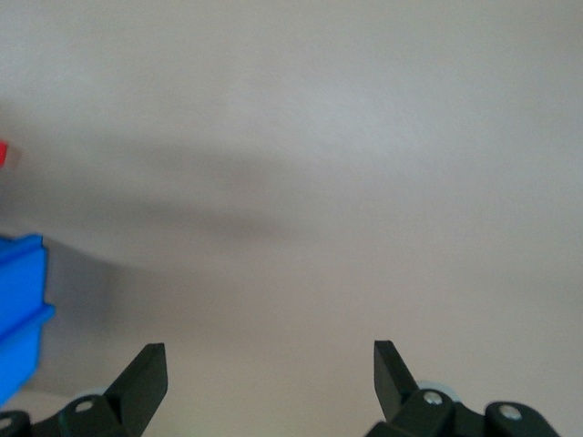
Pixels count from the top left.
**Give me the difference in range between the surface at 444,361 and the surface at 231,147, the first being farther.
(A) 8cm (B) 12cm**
A

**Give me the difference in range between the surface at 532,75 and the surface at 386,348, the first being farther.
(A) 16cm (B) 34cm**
B

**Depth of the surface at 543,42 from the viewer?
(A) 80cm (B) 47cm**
B

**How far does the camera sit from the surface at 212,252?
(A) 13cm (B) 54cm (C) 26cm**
B

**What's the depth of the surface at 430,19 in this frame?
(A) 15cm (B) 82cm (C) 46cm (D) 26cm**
C

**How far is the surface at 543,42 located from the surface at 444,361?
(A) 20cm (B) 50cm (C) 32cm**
B

